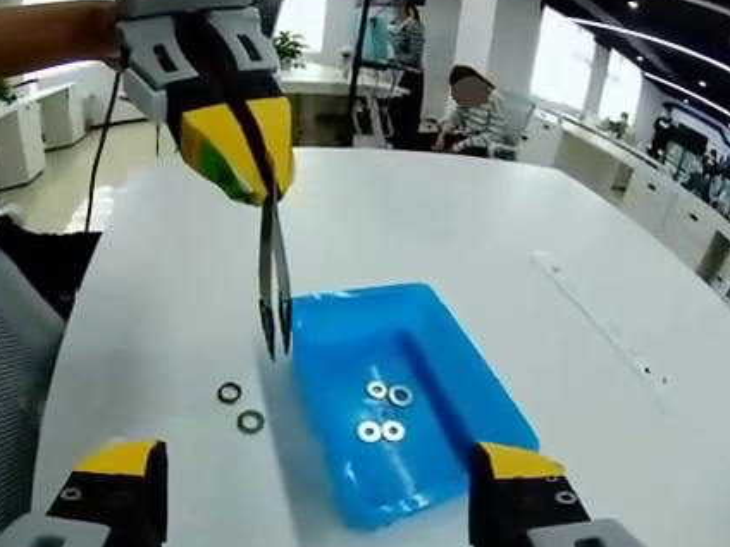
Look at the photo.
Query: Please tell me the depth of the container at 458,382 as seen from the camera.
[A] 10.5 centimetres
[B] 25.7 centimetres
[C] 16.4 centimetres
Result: B
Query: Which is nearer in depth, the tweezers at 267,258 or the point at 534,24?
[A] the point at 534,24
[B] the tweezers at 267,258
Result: B
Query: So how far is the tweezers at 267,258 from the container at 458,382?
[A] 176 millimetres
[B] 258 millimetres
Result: A
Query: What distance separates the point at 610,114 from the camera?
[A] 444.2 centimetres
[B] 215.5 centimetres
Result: A
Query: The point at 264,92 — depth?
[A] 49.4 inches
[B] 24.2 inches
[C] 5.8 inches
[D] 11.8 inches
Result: C
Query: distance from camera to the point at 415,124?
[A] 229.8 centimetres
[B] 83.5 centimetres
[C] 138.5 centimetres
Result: A
